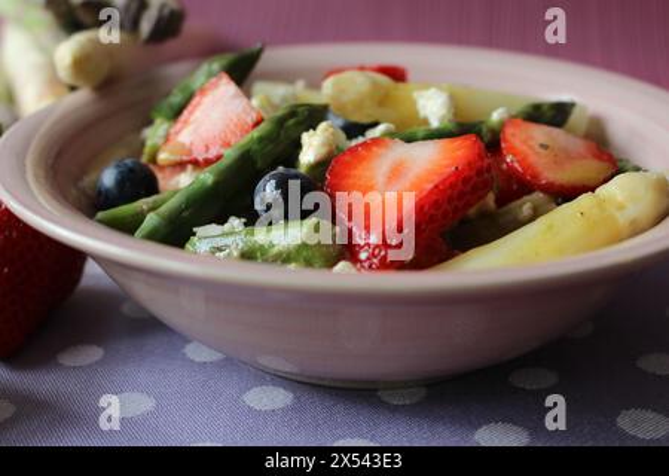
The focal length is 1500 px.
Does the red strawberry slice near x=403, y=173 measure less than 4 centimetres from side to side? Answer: yes
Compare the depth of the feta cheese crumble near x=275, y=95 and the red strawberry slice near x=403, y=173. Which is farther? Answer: the feta cheese crumble
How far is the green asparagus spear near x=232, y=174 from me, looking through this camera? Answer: 35.6 centimetres
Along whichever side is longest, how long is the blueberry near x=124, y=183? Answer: 1.5 centimetres
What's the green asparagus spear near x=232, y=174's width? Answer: 1.0 centimetres
